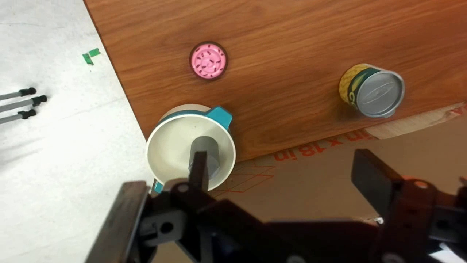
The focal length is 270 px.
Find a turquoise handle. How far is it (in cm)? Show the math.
Position in the image: (216, 113)
Opposite edges: (210, 109), (230, 122)
Span in the image = √((230 − 210)² + (122 − 109)²) = 24 px
True span ≈ 3.2 cm
Distance from the camera = focal length × true span ÷ span in the image = 270 × 3.2 ÷ 24 = 36.0 cm
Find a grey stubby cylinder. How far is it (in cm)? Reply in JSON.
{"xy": [205, 143], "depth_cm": 40.6}
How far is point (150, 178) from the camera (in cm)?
128.1
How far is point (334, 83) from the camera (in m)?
0.405
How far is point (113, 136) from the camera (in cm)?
118.3
